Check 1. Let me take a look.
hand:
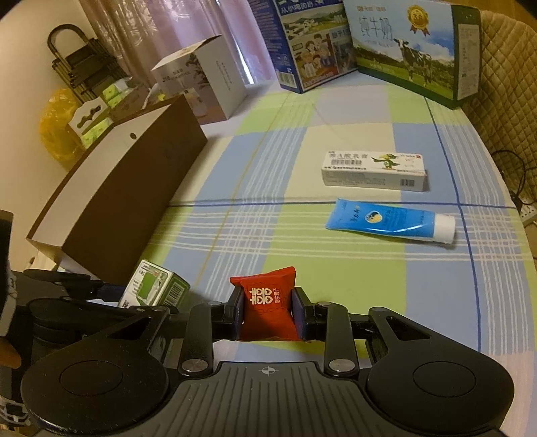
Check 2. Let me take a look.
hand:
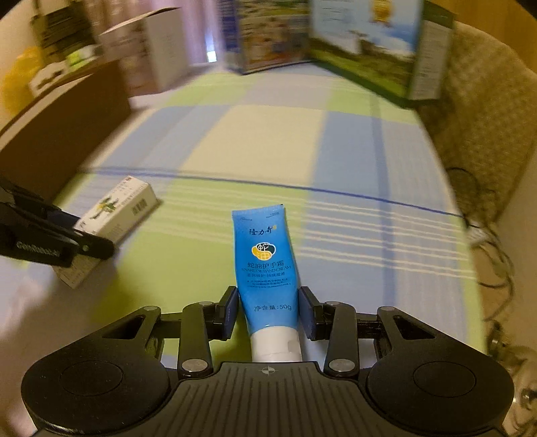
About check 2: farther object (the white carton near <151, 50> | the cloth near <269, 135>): The white carton
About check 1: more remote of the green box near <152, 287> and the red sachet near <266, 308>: The green box
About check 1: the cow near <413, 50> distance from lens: 0.31 meters
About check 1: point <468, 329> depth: 0.16 meters
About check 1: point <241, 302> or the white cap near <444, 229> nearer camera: Point <241, 302>
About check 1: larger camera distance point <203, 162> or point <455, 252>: Point <203, 162>
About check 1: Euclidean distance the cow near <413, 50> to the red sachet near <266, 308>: 0.49 meters
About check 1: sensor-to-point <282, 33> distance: 0.38 meters
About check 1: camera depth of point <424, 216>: 0.21 meters
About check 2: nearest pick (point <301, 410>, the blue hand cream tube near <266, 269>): Point <301, 410>
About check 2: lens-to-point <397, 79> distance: 0.31 meters
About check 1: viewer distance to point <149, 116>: 0.45 meters
